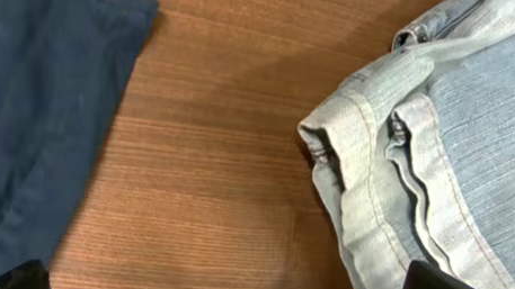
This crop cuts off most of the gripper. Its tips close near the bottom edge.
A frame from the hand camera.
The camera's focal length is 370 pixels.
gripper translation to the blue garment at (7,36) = Left: 0.112 m, up: 0.043 m, forward: 0.118 m
